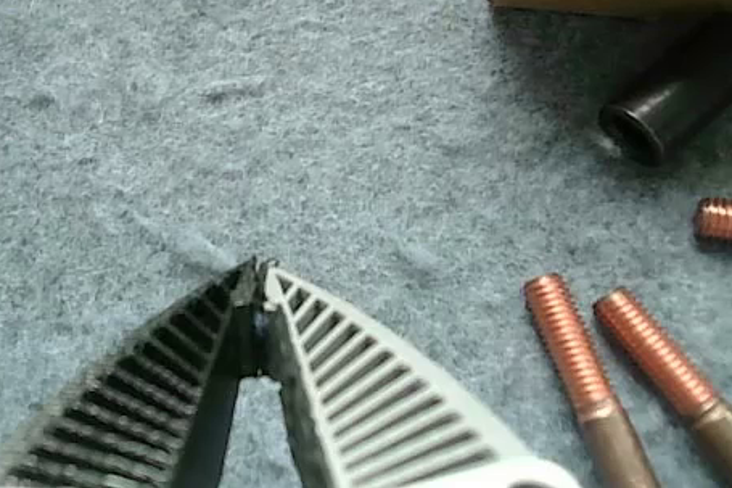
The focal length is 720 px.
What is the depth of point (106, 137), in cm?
19.7
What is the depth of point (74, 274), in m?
0.186
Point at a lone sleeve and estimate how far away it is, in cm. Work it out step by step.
Position in the image: (687, 87)
Edges: (660, 54), (714, 117)
Span in the image = sqrt((714 - 660)^2 + (117 - 54)^2) = 83 px
Actual span ≈ 1.7 cm
Distance from the camera = focal length * actual span / span in the image = 720 * 1.7 / 83 = 14.7 cm
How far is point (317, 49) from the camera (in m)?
0.193
